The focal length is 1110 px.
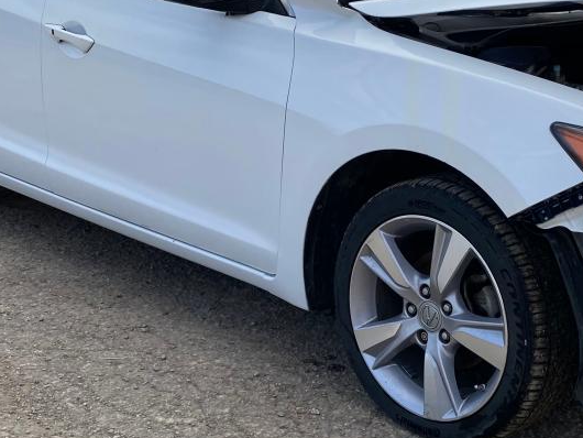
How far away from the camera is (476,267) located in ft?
10.1

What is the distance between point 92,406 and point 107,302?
0.95m

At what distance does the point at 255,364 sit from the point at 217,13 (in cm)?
118

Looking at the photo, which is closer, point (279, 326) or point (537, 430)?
point (537, 430)

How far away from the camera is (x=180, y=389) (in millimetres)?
3654

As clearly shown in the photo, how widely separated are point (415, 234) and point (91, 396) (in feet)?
3.83

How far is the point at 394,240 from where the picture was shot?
127 inches

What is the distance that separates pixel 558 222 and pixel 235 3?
1337 millimetres

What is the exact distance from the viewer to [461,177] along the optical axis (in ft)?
10.0

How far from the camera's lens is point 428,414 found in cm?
322

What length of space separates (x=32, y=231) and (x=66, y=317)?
117 centimetres

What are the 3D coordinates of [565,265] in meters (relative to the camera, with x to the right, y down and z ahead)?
(0.71, 0.12, 2.81)

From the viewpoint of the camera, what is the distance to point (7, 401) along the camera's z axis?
11.7 ft

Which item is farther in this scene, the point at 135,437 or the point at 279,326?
the point at 279,326

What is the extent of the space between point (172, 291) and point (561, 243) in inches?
83.4

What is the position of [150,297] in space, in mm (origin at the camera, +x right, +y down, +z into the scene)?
(-552, 313, 4493)

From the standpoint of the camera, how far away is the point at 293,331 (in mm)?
4139

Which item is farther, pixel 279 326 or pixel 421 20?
pixel 279 326

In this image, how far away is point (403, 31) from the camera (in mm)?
3287

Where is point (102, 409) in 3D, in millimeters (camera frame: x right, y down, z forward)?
(-576, 591, 3510)

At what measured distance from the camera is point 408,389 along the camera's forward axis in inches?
131
